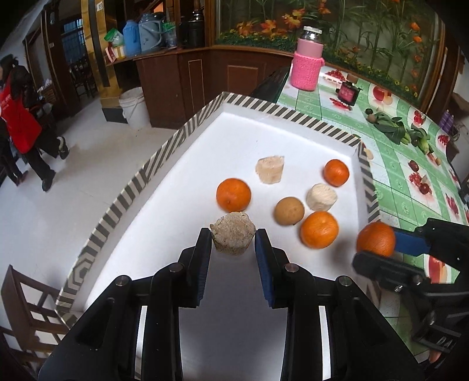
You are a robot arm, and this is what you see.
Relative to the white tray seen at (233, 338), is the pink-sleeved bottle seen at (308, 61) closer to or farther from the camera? farther
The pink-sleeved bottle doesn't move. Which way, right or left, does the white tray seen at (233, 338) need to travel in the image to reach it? right
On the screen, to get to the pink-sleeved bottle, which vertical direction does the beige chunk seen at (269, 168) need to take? up
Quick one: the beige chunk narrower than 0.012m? no
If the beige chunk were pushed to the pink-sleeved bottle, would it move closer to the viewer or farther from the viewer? farther
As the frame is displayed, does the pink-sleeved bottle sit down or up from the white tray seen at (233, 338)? up
